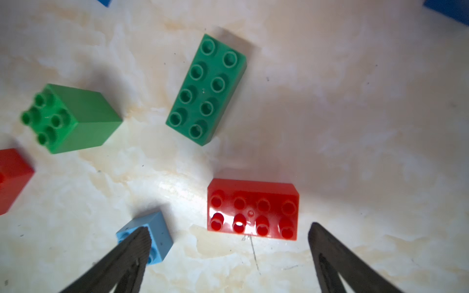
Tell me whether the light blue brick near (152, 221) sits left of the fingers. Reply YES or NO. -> YES
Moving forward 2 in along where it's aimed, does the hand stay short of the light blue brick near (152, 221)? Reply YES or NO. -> NO
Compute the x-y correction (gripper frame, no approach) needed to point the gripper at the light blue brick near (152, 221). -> 2.5 in to the left and 1.0 in down
